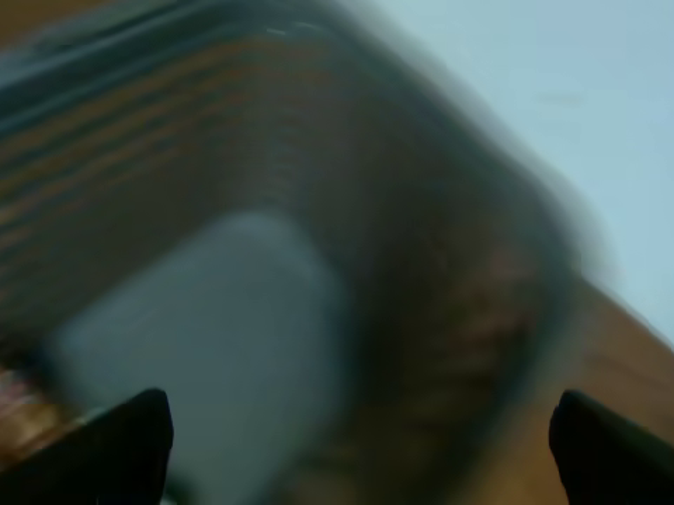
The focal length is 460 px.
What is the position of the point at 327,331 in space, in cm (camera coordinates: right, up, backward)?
(-0.9, -8.0, -46.1)

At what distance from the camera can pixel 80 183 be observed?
305mm

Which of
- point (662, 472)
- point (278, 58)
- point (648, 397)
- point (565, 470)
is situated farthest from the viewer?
point (648, 397)

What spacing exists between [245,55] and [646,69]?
35.5 centimetres

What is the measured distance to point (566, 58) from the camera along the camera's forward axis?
43.4 cm

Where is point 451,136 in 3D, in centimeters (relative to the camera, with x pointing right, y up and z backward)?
(7.2, 7.3, -28.5)

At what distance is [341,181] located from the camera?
15.09 inches

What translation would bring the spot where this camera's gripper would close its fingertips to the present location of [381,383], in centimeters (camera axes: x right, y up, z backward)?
(4.0, -9.6, -35.4)

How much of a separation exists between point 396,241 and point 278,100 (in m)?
0.146

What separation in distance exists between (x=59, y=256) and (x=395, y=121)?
259 mm

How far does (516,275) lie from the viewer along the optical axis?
0.289 metres

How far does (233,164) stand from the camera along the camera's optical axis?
0.421 m

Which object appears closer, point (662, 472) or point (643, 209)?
point (662, 472)

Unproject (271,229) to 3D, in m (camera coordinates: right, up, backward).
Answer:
(-0.070, 0.025, -0.494)

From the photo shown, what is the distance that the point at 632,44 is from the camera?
0.393 meters

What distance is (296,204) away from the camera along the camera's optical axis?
1.498 ft

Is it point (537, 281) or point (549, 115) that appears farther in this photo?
point (549, 115)

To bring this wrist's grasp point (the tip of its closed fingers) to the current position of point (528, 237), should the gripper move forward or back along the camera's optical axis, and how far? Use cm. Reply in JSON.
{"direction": "forward", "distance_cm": 18.1}

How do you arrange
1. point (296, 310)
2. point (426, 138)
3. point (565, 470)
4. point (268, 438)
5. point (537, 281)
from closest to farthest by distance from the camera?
point (565, 470)
point (537, 281)
point (426, 138)
point (268, 438)
point (296, 310)

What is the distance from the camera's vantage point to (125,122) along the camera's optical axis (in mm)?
298

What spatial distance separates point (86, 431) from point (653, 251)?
579mm

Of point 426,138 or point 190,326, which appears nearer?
point 426,138

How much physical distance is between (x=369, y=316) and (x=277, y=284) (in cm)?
10.0

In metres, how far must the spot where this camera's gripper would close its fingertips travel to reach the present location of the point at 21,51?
0.249

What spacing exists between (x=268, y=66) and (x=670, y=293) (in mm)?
513

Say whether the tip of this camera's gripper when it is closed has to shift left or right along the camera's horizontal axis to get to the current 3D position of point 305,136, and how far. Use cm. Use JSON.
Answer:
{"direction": "left", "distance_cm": 2.9}

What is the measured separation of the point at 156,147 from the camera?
1.095 ft
